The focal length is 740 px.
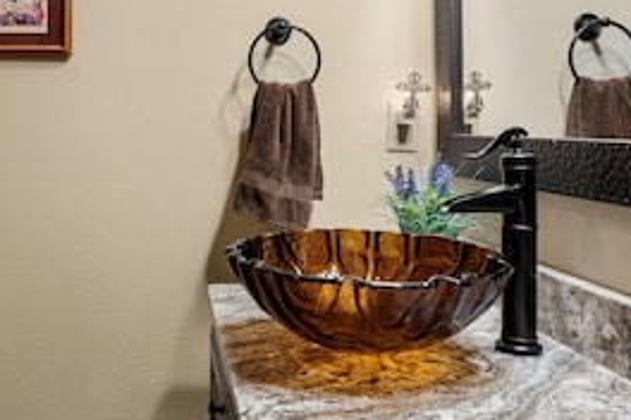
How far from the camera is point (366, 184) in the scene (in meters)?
1.89

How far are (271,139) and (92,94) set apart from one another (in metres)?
0.45

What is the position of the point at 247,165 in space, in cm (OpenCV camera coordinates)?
(-16, -10, 174)

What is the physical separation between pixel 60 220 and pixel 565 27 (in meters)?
1.15

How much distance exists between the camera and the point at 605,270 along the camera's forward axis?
1.29m

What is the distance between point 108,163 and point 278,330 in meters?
0.72

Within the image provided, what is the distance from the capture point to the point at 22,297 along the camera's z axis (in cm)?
175

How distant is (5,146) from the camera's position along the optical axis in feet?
5.56

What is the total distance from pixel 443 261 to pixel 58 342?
974 millimetres

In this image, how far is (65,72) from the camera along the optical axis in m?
1.70

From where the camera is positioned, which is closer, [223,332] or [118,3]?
[223,332]

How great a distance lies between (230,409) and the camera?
109 cm

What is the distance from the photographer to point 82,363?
1798mm

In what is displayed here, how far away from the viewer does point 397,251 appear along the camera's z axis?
1.38m

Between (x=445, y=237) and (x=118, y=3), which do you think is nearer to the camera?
(x=445, y=237)

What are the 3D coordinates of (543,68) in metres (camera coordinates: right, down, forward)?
(0.39, -0.26, 1.40)

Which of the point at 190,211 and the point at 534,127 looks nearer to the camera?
the point at 534,127

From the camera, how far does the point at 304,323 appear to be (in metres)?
1.02

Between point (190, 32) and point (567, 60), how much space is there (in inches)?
33.1

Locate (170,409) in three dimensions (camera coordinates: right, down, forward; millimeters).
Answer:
(-363, 485, 1857)

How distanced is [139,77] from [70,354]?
2.30ft
